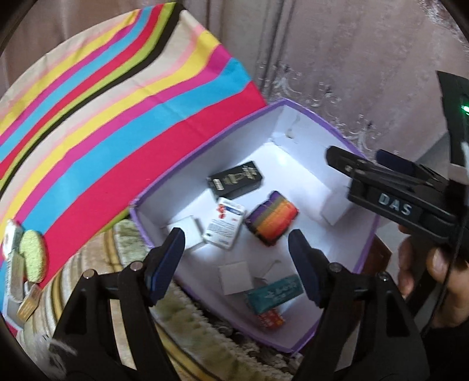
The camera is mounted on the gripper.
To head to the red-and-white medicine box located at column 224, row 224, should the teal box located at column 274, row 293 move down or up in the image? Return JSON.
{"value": "up"}

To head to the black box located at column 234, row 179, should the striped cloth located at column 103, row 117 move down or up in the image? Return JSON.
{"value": "down"}

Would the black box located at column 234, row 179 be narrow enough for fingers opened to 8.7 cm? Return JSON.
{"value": true}

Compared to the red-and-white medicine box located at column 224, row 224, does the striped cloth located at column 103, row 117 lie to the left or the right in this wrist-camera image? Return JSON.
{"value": "left"}

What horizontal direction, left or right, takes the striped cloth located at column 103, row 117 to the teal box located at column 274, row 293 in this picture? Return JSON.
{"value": "right"}

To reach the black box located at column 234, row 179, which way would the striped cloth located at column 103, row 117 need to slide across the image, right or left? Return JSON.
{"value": "right"}

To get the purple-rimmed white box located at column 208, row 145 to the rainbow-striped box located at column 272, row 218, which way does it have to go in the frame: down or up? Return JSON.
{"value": "down"}

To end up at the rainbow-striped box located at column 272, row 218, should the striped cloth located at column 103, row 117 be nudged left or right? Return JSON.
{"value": "right"}

